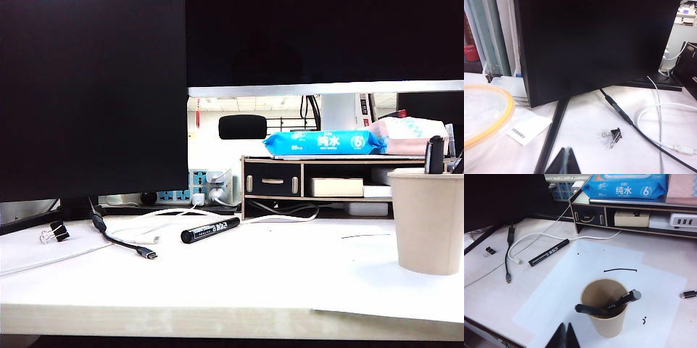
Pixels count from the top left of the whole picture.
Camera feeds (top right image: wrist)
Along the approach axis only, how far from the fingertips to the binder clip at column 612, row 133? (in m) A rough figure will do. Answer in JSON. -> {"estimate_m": 0.16}
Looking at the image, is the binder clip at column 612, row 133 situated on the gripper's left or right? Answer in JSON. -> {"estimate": "right"}
